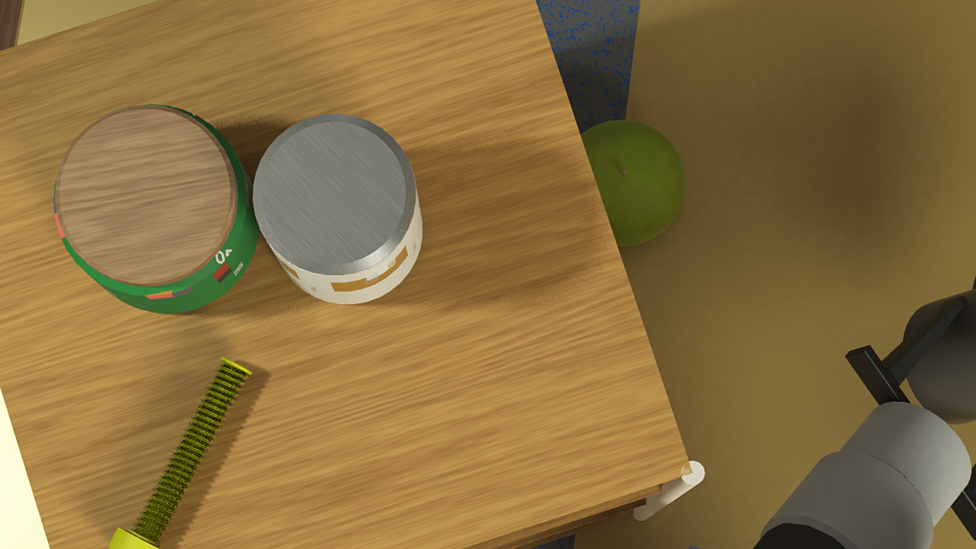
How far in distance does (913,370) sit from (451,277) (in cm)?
43.2

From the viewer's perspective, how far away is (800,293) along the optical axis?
185.2cm

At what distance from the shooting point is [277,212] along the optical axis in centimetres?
124.6

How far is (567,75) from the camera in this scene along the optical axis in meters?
1.866

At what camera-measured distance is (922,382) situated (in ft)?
5.609

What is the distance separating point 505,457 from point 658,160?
1.550 feet

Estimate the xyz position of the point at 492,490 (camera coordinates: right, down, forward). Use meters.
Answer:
(0.002, 0.095, 1.355)

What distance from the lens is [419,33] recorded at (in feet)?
4.519

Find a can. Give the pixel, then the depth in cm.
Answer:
(339, 208), 124.6 cm

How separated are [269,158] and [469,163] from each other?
14.6 centimetres

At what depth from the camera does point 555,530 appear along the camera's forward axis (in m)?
1.668

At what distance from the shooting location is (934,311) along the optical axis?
1.714m

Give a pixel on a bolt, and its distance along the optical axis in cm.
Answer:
(184, 460), 133.9 cm

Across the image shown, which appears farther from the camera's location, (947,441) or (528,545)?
(528,545)

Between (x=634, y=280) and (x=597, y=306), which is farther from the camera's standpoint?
(x=634, y=280)

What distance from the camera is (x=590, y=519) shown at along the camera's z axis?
5.475ft

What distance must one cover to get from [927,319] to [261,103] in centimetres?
47.3

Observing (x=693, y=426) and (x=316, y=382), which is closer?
(x=316, y=382)

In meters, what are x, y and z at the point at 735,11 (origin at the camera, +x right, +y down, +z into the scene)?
(0.150, -0.159, 1.872)
